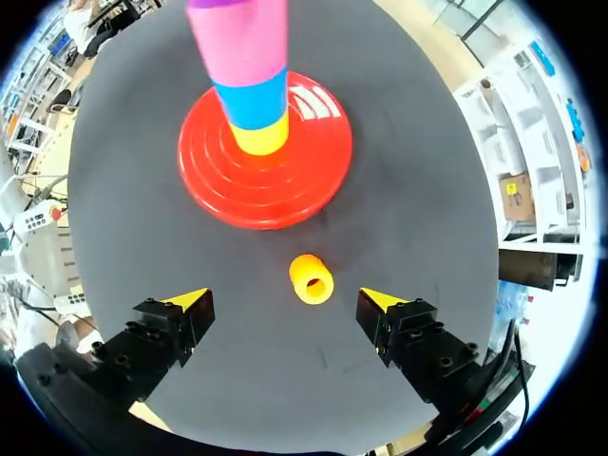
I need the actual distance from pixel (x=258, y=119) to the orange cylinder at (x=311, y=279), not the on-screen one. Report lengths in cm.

Approximately 11.5 centimeters.

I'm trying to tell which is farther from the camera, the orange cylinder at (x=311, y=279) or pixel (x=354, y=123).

Farther: pixel (x=354, y=123)

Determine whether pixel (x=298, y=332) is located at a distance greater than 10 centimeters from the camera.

yes

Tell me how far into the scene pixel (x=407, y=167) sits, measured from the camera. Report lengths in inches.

Pixel (x=407, y=167) sits about 7.7 inches away.

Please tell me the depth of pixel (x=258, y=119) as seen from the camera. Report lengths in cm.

About 11.0 centimeters from the camera.

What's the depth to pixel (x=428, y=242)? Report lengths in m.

Depth: 0.194 meters.

